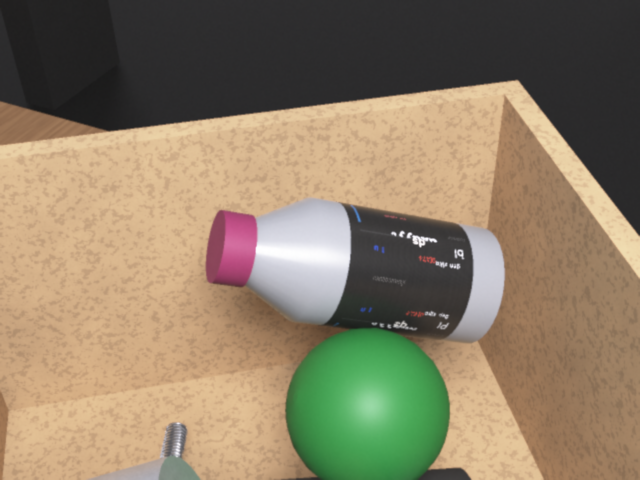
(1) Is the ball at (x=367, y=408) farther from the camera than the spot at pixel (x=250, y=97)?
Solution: no
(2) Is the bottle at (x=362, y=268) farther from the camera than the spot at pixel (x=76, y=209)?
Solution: no
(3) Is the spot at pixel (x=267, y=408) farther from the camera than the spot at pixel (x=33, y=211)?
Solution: yes
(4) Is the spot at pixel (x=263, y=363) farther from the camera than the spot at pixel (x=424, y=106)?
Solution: yes
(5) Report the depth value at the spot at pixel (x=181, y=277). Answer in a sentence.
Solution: The distance between the lens and the spot at pixel (x=181, y=277) is 17.9 inches.
